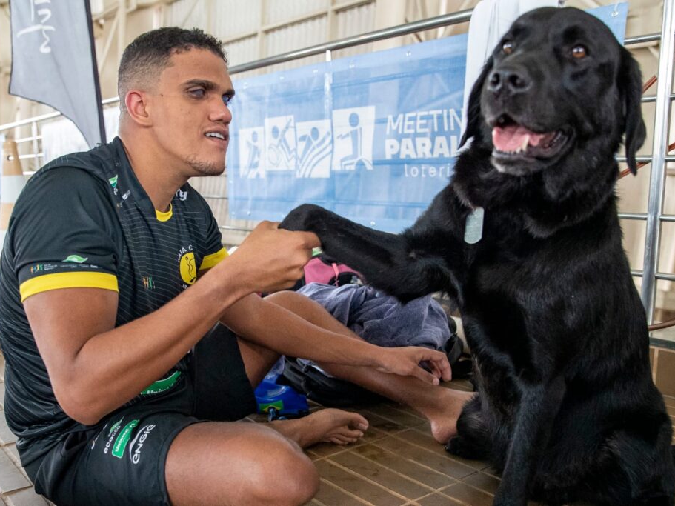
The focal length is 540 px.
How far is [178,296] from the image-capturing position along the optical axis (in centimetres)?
116

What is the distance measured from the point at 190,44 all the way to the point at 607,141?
3.67 ft

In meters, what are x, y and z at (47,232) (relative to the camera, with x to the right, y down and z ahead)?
(-0.61, -0.04, 1.15)

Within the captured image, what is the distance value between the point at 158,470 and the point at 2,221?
11.6ft

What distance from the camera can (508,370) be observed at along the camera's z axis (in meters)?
1.35

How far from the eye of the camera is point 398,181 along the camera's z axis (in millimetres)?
2828

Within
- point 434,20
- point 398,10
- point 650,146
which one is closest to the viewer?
point 434,20

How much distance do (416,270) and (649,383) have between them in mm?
697

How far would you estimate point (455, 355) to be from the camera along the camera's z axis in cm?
244

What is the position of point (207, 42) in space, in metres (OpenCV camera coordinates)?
(-0.36, -0.58, 1.50)

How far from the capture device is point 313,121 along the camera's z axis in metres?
3.23

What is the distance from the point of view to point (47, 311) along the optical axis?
1095 millimetres

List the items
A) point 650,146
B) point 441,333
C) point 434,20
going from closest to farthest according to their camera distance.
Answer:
point 441,333 < point 434,20 < point 650,146

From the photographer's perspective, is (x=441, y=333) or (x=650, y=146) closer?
(x=441, y=333)

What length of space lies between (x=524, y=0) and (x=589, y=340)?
1562 millimetres

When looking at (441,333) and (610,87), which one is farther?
(441,333)

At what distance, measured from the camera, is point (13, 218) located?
122cm

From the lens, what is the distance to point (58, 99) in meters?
3.00

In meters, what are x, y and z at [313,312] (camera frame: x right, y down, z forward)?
(-0.09, 0.22, 2.05)

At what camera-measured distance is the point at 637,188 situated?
15.0 ft

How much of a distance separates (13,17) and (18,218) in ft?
8.18

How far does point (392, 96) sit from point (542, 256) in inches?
68.8
